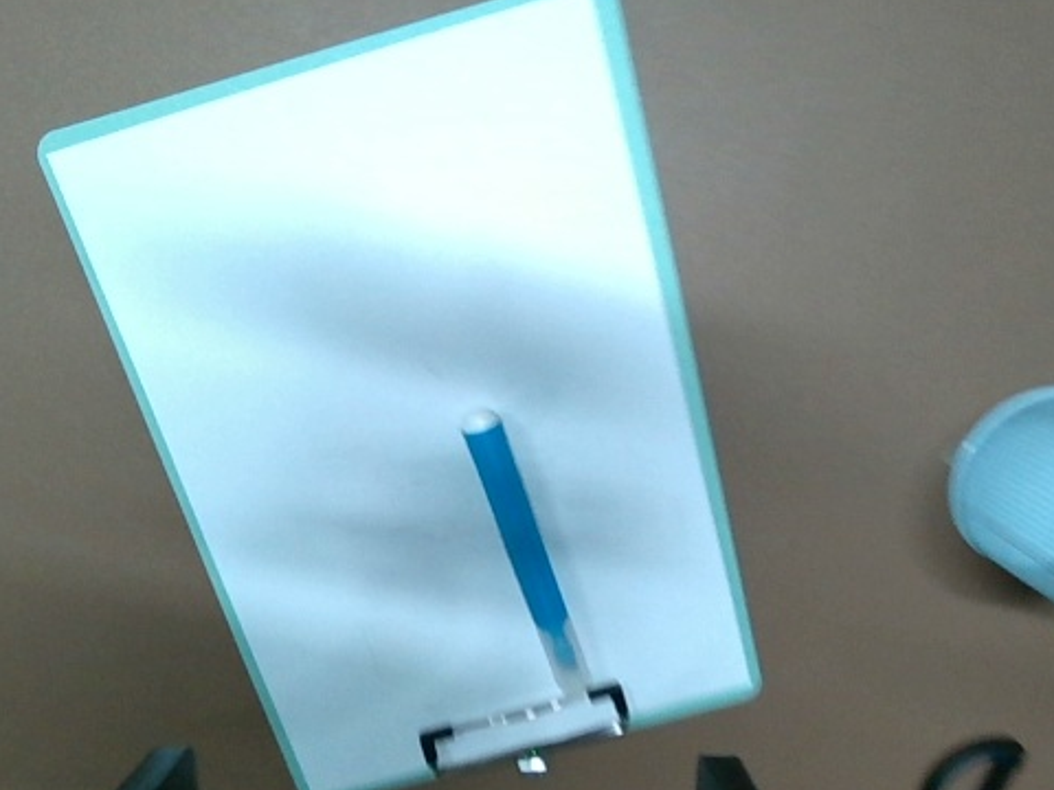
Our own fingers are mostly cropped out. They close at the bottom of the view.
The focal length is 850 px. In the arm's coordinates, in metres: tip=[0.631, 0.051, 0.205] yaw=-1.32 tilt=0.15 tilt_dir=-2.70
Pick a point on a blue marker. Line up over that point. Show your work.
Blue marker: at (484, 429)
Where the gripper would land: (465, 484)
Error right in the image ≈ 0.008 m
Error up in the image ≈ 0.026 m
Image right, in the arm's axes = (cos(yaw), sin(yaw)) = (cos(-1.32), sin(-1.32)) = (0.248, -0.969)
Image up, in the arm's axes = (-sin(yaw), cos(yaw)) = (0.969, 0.248)
Move = error right * image right + error up * image up = 0.008 * (0.248, -0.969) + 0.026 * (0.969, 0.248) = (0.027, -0.001) m
Target = tip + move = (0.631, 0.051) + (0.027, -0.001) = (0.658, 0.050) m
Length of the move = sqrt(0.027^2 + (-0.001)^2) = 0.027 m
Lined up before moving (within 0.02 m)? 0.027 >= 0.02, so no
